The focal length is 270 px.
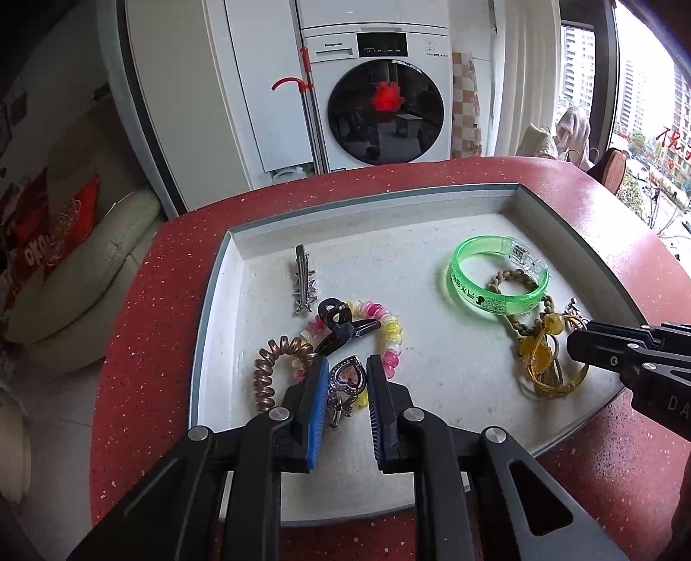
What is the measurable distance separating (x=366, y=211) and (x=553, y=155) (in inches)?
29.89

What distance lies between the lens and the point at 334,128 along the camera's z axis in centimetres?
93.1

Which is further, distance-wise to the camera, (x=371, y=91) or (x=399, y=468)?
(x=371, y=91)

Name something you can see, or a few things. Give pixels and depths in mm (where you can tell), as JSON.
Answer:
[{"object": "silver hair clip", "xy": [302, 276], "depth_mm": 195}, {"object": "washing machine", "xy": [384, 95], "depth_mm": 845}, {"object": "pink-yellow bead bracelet", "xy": [388, 327]}, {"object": "brown coil hair tie", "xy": [276, 367]}, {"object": "heart-shaped pink pendant", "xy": [345, 378], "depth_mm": 130}, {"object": "black clip", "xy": [339, 319], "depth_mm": 154}]

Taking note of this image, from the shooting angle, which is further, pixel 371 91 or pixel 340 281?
pixel 371 91

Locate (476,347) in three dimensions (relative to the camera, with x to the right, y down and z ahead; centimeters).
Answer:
(7.9, 3.2, 14.8)

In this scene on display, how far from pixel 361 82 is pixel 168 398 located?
1.12m

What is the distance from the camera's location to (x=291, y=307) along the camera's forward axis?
7.42 inches

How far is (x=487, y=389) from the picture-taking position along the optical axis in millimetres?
130

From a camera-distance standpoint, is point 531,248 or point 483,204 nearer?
point 531,248

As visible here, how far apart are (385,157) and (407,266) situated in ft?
3.44

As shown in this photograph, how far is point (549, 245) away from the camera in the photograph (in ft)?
0.65

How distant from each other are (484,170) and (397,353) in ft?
1.05

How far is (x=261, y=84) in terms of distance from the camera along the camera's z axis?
0.76 metres

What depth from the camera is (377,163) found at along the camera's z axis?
3.545ft

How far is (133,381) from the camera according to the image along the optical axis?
6.34 inches

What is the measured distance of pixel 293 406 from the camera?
0.09 metres

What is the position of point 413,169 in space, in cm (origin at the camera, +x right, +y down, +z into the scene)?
(8.8, -17.1, 32.8)
